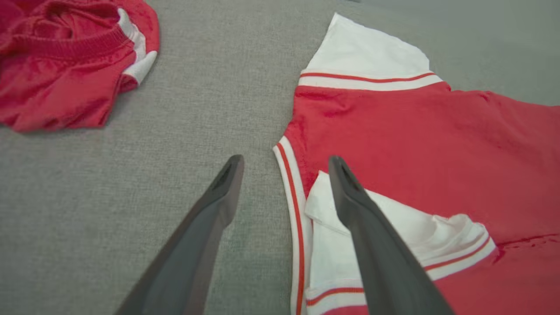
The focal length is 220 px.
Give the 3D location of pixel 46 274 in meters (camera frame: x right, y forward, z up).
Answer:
(-0.150, 0.127, -0.080)

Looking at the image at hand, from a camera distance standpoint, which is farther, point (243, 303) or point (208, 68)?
point (208, 68)

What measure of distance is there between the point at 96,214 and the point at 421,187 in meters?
0.255

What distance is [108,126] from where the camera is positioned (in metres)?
0.169

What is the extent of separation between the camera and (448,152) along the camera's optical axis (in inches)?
8.12

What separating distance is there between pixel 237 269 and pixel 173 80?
0.169 meters

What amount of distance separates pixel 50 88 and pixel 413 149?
1.005 feet

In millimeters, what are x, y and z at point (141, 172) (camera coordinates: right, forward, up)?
(-103, 158, -17)

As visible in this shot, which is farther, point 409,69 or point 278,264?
point 409,69

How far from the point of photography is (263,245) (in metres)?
0.152

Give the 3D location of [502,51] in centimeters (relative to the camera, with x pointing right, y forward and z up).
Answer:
(36.5, 32.9, 16.2)

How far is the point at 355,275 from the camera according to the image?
141mm

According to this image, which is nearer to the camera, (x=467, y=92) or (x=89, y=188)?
(x=89, y=188)

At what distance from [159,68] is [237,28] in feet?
0.314

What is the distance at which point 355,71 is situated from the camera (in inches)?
8.67

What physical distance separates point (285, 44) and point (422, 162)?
185mm

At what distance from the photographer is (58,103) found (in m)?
0.146

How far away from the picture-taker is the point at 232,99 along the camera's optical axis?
0.636 ft

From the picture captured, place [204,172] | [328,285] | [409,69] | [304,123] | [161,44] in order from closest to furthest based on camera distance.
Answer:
[328,285] → [204,172] → [304,123] → [161,44] → [409,69]

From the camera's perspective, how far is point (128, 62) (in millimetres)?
175

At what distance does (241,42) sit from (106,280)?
232mm

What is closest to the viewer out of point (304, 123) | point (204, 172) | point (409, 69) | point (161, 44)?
point (204, 172)

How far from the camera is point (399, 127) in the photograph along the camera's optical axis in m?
0.208
